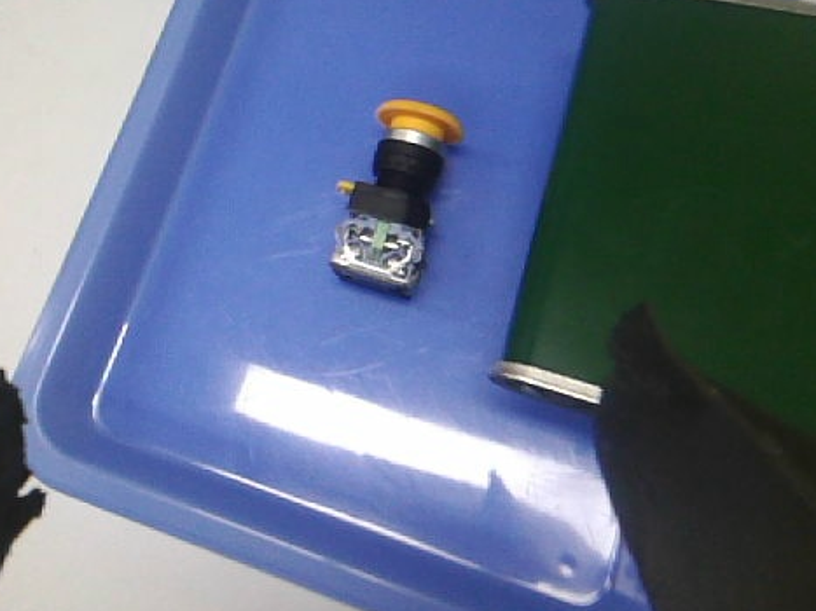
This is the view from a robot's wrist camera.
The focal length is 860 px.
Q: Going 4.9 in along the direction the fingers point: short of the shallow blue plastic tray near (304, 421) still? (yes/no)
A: yes
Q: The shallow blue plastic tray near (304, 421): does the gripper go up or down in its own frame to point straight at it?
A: down
